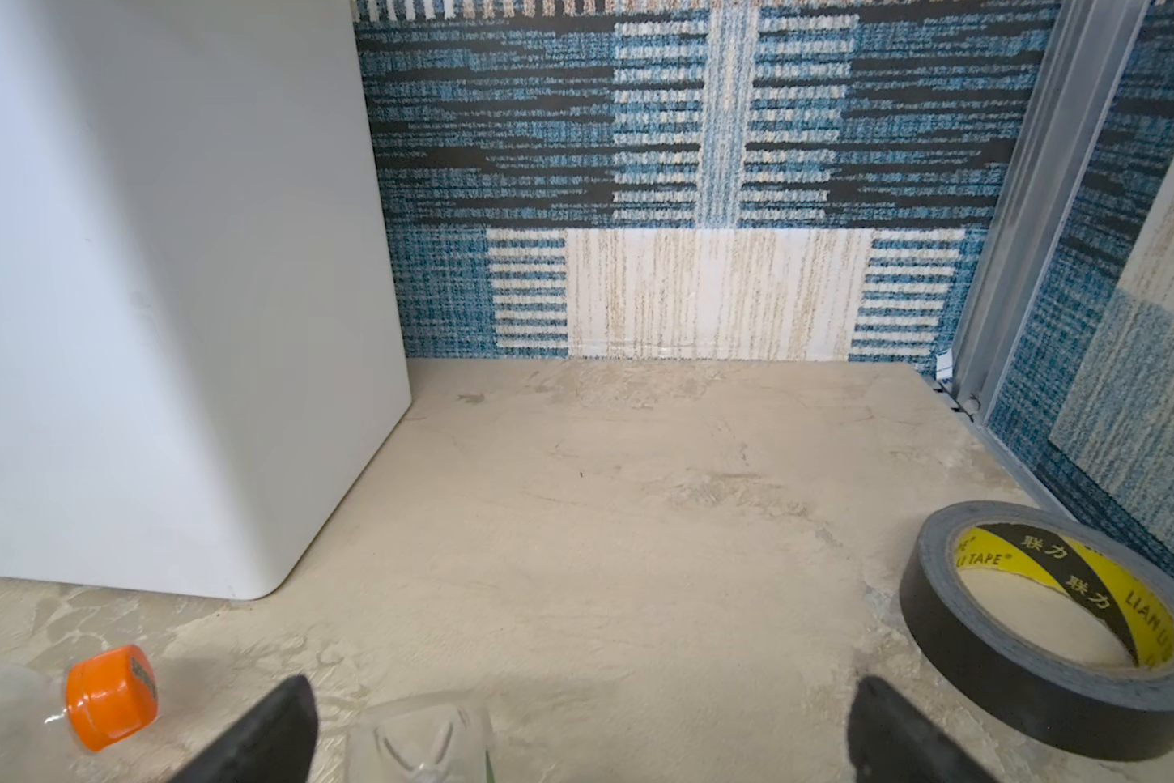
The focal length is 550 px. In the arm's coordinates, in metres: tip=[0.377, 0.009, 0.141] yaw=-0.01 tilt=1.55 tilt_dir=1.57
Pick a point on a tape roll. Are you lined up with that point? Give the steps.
Tape roll: pixel (1061, 627)
Spot straight below the gripper: below the picture
Gap right in the picture ≈ 0.222 m
Gap up in the picture ≈ 0.120 m
Picture right, in the arm's axes = (cos(yaw), sin(yaw)) = (cos(-0.01), sin(-0.01)) = (1.000, -0.010)
Picture up, in the arm's axes = (-sin(yaw), cos(yaw)) = (0.010, 1.000)
Move = gap right × picture right + gap up × picture up = 0.222 × (1.000, -0.010) + 0.120 × (0.010, 1.000) = (0.223, 0.118) m
Goal = tip + move = (0.377, 0.009) + (0.223, 0.118) = (0.600, 0.127) m
Distance to move = √(0.223² + 0.118²) = 0.252 m
Lined up (within 0.02 m)? 0.252 ≥ 0.02, so no
